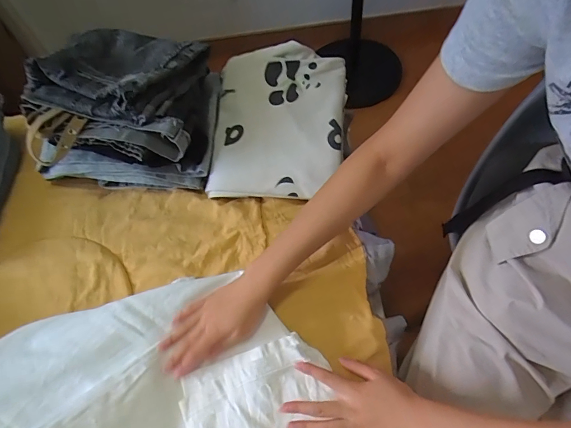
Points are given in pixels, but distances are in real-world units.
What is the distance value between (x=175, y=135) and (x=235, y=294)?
0.773ft

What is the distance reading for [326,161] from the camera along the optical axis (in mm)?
563

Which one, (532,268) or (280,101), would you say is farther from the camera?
(280,101)

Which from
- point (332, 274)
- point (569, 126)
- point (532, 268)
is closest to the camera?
point (569, 126)

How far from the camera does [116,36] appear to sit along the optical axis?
1.926ft

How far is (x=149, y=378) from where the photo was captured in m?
0.465

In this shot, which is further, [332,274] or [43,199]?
[43,199]

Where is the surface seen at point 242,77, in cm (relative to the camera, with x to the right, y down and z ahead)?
(-7.1, -22.5, 61.5)

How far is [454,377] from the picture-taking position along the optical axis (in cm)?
45.0

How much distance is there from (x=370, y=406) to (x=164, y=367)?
0.260 meters

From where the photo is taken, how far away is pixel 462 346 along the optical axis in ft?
1.490

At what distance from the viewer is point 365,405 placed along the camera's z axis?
423mm

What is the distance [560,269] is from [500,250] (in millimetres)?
62

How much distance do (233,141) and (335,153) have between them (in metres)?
0.162

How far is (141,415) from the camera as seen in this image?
1.463 ft

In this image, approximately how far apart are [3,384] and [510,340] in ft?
2.006

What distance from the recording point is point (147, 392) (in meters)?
0.458

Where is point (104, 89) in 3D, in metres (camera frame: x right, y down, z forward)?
(-0.245, -0.169, 0.510)

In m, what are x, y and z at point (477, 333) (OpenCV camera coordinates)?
(0.235, 0.146, 0.448)

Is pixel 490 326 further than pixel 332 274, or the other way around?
pixel 332 274

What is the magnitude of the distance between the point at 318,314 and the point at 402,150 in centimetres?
24.8

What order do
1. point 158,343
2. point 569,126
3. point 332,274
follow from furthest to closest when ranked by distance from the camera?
point 332,274 > point 158,343 > point 569,126

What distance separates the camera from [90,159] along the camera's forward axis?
58.4cm
